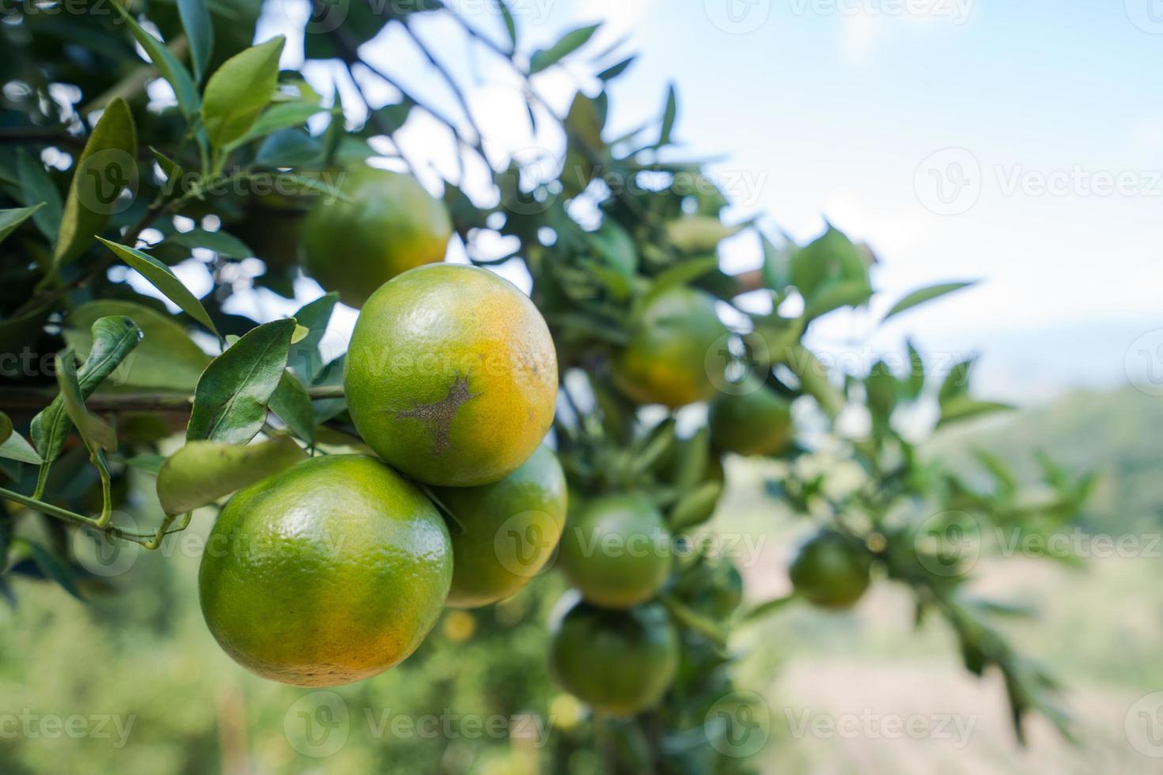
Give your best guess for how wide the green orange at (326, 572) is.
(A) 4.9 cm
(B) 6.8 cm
B
